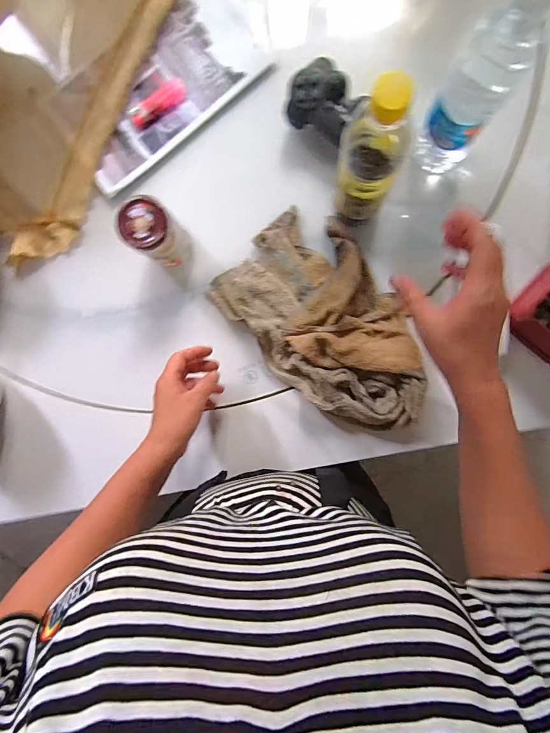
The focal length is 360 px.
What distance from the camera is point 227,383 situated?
0.50 meters

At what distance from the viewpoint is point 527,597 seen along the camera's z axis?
0.27 meters

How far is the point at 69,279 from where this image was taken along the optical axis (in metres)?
0.52

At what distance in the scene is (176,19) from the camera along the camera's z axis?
1.588 feet

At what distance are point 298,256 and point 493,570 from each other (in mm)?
385

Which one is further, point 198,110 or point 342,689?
point 198,110

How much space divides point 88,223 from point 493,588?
62.1 cm

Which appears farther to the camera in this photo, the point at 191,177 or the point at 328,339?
the point at 191,177

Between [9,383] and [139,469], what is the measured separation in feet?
0.96

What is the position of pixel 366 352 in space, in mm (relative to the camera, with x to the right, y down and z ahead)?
(109, -16, 429)

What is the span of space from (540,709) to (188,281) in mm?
497

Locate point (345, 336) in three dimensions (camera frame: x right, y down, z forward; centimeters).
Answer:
(8.6, -3.7, 44.0)

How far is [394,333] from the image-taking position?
0.44 meters

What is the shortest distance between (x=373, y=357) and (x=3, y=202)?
53.6 centimetres

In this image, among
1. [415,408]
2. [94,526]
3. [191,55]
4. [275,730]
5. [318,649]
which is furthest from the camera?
[191,55]

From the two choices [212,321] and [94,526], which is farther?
[212,321]

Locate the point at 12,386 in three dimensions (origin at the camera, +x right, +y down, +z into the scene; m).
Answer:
(-0.371, 0.028, 0.511)

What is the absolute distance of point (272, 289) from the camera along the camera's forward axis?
475 mm

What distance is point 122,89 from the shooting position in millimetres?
491

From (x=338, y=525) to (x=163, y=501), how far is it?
0.870 ft

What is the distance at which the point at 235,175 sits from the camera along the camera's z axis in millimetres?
525

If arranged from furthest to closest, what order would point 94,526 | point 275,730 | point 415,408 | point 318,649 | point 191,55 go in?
point 191,55 > point 415,408 > point 94,526 > point 318,649 > point 275,730

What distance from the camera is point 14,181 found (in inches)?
19.38
